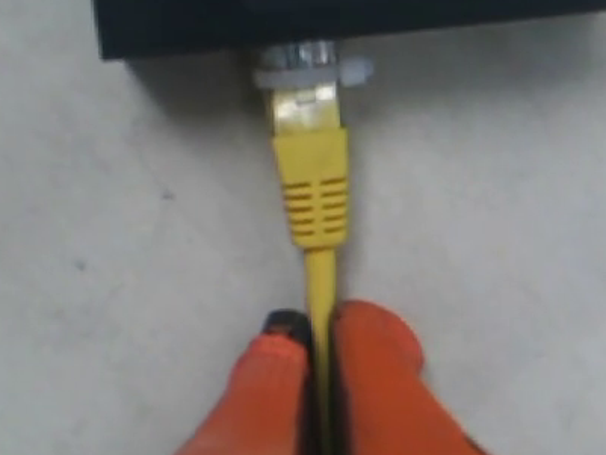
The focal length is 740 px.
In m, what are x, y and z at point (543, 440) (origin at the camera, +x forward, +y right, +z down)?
(0.141, 0.044, 0.039)

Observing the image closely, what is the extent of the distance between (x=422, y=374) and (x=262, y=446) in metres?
0.062

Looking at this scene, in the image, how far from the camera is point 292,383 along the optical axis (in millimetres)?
92

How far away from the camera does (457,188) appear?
130 millimetres

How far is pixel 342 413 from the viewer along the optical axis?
0.092 metres

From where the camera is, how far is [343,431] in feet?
0.298

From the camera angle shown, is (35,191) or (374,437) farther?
(35,191)

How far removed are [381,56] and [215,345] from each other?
0.187ft

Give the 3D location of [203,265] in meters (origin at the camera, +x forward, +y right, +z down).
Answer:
(0.127, -0.017, 0.006)

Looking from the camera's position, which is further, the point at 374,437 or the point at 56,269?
the point at 56,269

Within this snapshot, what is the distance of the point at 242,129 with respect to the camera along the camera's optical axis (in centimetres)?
12.4

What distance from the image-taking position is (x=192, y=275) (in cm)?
12.7

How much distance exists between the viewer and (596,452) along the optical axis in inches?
5.60

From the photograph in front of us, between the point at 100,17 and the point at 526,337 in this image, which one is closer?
the point at 100,17

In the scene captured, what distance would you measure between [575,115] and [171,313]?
0.256ft

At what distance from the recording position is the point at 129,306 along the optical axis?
0.127m

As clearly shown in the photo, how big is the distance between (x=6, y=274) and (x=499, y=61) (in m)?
0.090

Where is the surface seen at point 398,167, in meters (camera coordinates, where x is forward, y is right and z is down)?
(0.128, 0.016, -0.010)

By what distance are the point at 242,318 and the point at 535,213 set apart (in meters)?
0.055

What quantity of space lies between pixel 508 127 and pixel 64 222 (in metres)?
0.077

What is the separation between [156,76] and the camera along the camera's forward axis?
12.1cm
